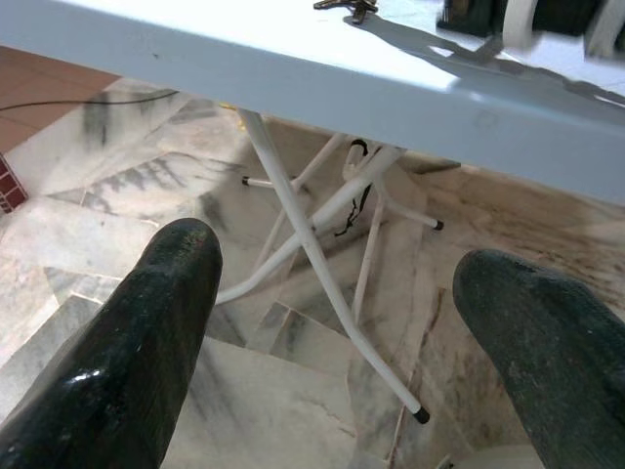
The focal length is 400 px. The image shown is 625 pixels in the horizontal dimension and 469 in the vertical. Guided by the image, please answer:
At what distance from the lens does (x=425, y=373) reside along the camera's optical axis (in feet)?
2.885

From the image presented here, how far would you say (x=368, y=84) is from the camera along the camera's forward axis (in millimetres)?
206

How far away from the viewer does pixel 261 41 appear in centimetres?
20.9

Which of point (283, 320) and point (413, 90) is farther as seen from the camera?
point (283, 320)

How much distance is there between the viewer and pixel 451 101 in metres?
0.199

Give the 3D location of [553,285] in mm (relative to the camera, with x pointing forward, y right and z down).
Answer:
(74, 45, 10)

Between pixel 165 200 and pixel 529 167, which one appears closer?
pixel 529 167

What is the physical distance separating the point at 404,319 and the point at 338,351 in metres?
0.186

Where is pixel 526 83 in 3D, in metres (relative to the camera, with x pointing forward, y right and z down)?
(0.199, 0.106, -0.075)

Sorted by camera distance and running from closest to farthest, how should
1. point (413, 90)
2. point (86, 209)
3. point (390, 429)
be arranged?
point (413, 90), point (390, 429), point (86, 209)

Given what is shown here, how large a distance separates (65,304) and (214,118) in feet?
2.551

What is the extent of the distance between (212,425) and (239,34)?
2.551 ft

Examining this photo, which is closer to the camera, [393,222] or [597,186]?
[597,186]

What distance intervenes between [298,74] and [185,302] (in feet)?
0.559

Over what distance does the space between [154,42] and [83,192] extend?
3.426 feet

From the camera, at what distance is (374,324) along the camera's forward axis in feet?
3.079

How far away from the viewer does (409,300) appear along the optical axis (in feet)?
3.228

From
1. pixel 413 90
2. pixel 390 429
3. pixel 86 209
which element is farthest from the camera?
pixel 86 209

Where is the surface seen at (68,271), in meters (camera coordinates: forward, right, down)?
(0.944, -0.594, 0.094)

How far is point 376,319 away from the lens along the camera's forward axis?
3.108ft

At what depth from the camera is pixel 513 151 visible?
0.206 meters

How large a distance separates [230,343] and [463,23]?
0.805 m

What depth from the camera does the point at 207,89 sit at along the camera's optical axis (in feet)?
0.775
